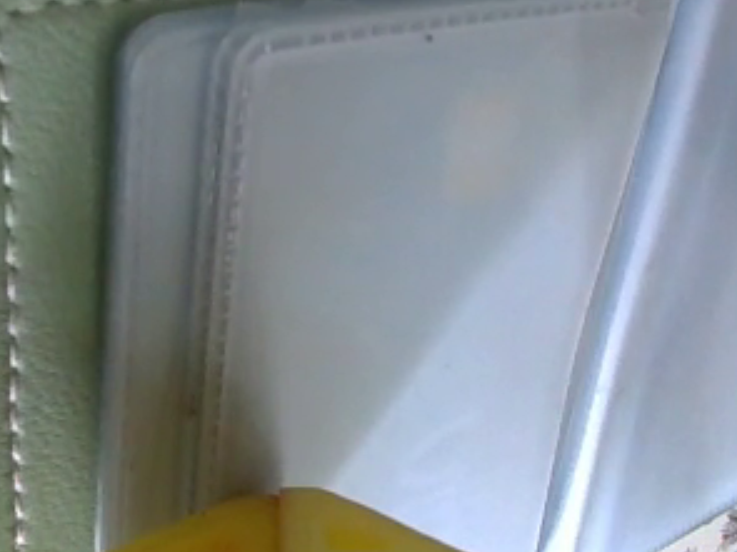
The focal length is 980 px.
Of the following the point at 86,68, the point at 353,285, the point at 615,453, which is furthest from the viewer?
the point at 615,453

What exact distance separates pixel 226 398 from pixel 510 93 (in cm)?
3.8

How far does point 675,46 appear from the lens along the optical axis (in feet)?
0.356

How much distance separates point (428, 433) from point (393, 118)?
0.130 feet

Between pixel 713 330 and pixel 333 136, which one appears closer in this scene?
pixel 333 136

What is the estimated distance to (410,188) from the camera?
3.45 inches

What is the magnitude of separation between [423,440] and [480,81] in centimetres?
4.1

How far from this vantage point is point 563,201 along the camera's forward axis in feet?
0.345

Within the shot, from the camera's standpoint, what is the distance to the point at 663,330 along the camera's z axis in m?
0.136

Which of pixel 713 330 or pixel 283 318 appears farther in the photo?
pixel 713 330

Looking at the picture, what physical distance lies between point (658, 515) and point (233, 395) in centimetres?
10.1

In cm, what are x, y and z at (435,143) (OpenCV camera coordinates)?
(0.6, -1.2, 8.7)

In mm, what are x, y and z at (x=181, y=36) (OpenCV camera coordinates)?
(-13, -17, 68)

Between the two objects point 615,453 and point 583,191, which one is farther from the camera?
point 615,453

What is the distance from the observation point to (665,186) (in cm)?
11.8

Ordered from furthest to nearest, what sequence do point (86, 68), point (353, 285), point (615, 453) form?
1. point (615, 453)
2. point (353, 285)
3. point (86, 68)

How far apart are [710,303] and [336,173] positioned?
81mm

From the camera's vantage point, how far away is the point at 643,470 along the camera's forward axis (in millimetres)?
152

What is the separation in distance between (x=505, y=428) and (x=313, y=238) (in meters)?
0.047

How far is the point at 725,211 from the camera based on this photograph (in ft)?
0.435

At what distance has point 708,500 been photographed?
0.577ft

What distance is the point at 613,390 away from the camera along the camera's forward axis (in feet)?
0.441

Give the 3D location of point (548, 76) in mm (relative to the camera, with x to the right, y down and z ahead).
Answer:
(17, -19, 94)
